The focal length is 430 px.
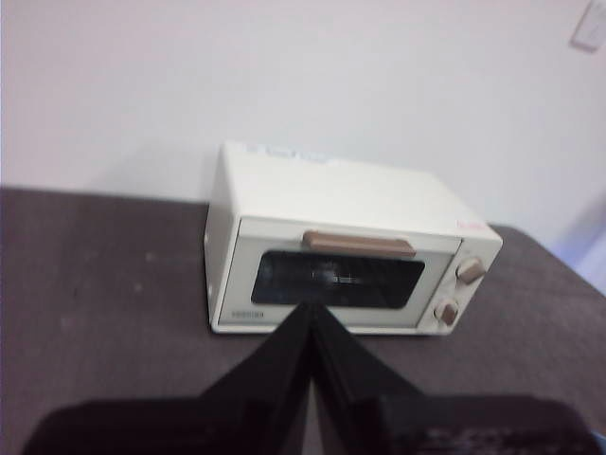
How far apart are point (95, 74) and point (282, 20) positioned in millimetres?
310

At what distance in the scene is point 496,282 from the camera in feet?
2.913

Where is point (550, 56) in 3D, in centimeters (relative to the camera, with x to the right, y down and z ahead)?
(50.4, -36.0, 90.6)

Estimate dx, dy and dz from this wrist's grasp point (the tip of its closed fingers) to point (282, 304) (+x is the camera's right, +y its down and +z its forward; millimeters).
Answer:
(-36, 67, 419)

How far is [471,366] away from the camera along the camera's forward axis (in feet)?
2.135

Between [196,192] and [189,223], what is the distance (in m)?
0.088

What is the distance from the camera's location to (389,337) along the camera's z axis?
655 mm

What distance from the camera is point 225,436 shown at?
0.171 ft

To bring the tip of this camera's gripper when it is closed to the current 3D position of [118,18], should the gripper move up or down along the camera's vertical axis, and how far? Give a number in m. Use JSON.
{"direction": "up", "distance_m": 0.342}

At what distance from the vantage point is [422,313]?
0.615m

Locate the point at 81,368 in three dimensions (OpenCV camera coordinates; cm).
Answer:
(-25.2, 15.5, 47.7)

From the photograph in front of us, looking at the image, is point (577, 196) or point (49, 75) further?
point (577, 196)

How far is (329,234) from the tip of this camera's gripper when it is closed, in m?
0.362

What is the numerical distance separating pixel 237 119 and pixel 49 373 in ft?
1.635

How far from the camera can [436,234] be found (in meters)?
0.532

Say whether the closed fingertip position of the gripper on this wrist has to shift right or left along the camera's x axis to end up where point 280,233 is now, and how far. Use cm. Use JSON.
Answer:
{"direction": "left", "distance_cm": 3.4}

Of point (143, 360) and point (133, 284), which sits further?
point (133, 284)

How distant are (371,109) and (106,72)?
1.557 feet

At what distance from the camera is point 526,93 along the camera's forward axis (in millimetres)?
942

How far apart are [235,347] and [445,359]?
0.316 metres

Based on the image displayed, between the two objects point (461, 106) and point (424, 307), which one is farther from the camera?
point (461, 106)

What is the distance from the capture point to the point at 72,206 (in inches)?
28.54

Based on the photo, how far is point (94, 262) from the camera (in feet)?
2.051

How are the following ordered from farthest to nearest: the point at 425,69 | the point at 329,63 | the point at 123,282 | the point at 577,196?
1. the point at 577,196
2. the point at 425,69
3. the point at 329,63
4. the point at 123,282

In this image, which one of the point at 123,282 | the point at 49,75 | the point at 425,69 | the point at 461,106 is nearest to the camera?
the point at 123,282

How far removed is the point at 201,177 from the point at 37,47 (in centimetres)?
32.0

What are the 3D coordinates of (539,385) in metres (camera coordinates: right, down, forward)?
(0.348, 0.239, 0.656)
